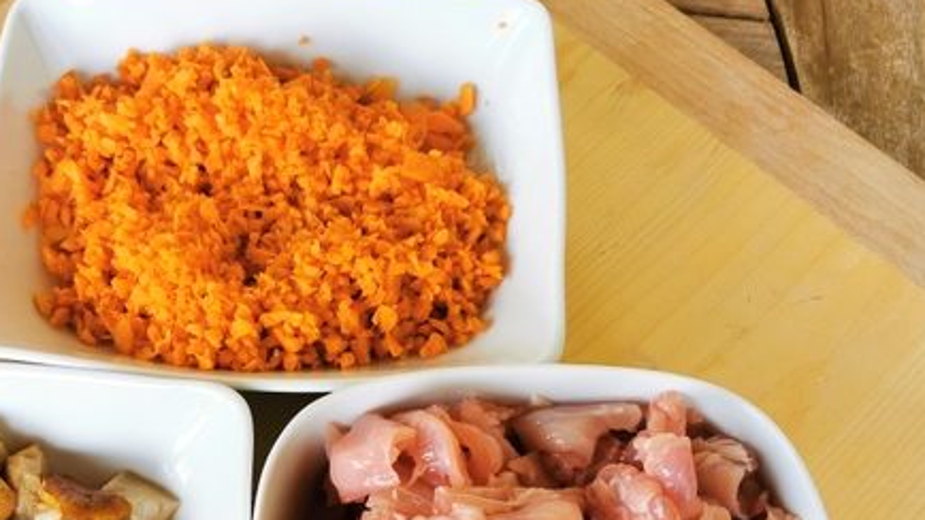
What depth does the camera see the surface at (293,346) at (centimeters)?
About 48.0 centimeters
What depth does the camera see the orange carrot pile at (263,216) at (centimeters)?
About 50.6 centimeters
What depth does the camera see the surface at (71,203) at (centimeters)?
About 51.3 centimeters
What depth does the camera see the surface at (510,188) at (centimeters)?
About 51.4 centimeters
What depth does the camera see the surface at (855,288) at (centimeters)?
About 51.4 centimeters
